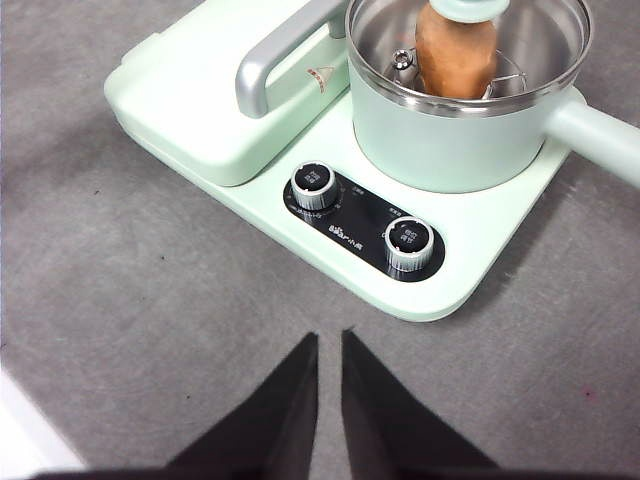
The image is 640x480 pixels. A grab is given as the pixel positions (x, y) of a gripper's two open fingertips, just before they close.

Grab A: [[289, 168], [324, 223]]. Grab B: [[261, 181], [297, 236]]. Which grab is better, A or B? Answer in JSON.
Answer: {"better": "A", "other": "misses"}

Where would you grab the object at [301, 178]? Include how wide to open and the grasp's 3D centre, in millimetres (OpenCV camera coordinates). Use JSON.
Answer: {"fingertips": [[303, 160], [317, 226]], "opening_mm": 64, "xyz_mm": [-14, -36, 346]}

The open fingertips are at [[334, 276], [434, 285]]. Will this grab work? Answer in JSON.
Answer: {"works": false, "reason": "misses"}

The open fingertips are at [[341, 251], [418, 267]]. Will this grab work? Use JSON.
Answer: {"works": false, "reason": "finger_hits_object"}

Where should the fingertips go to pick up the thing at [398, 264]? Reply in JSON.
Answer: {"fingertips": [[369, 241], [447, 254]]}

